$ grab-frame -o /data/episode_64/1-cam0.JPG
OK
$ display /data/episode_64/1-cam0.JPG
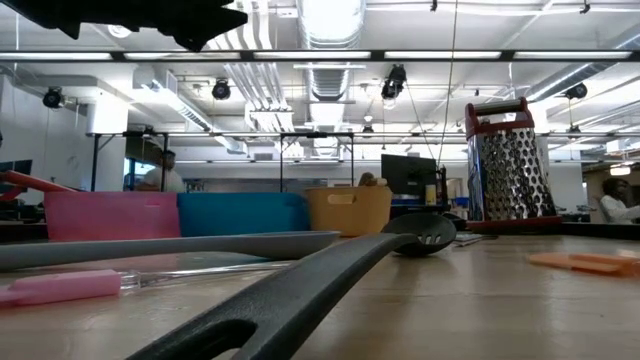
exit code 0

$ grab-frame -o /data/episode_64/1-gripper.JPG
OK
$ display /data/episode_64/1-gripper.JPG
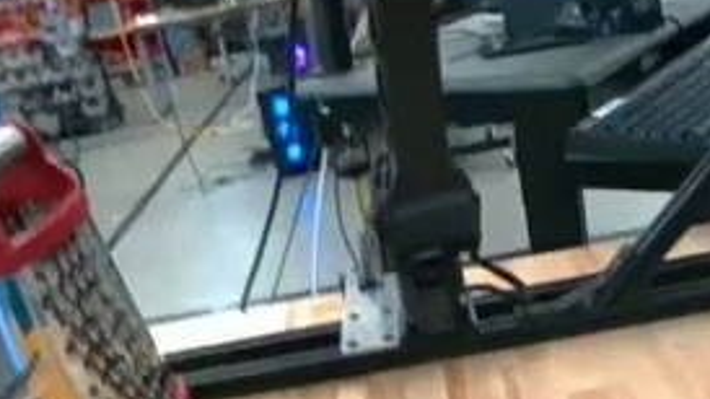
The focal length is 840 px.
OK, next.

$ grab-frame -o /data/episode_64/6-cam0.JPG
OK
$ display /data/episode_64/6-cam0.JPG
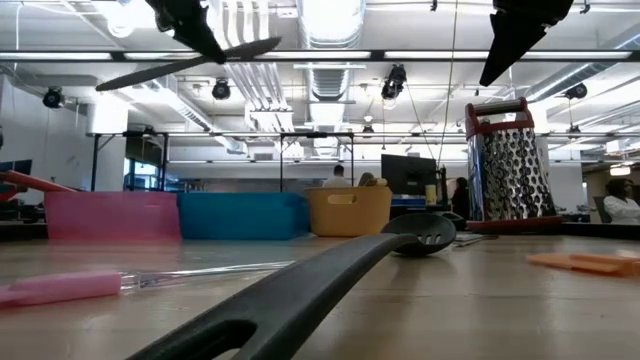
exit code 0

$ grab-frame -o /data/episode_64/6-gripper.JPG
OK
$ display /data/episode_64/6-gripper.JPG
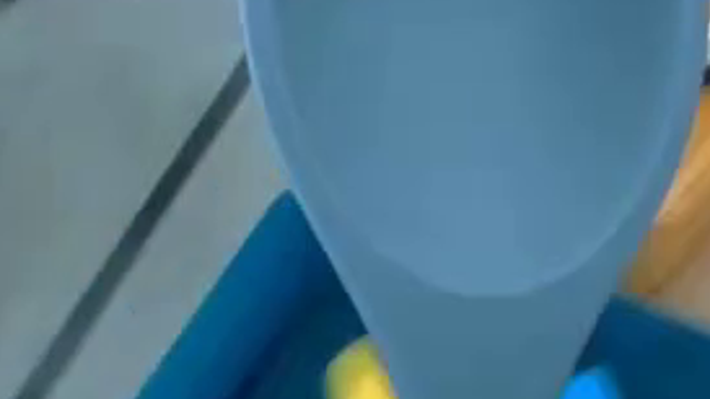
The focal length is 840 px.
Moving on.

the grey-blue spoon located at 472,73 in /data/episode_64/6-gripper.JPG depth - 9.1 cm.
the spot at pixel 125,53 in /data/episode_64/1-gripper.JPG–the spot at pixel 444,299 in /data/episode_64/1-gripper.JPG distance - 464.5 cm.
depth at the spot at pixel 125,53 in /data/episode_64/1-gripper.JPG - 503.3 cm.
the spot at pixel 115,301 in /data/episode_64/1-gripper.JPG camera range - 61.0 cm.
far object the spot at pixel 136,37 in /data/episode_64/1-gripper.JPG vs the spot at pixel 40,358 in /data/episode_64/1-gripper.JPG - The spot at pixel 136,37 in /data/episode_64/1-gripper.JPG.
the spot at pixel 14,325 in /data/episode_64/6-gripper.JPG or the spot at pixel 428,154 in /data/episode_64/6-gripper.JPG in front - The spot at pixel 428,154 in /data/episode_64/6-gripper.JPG.
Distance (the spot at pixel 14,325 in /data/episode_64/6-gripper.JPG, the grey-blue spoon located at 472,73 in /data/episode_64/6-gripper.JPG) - 192.9 cm.
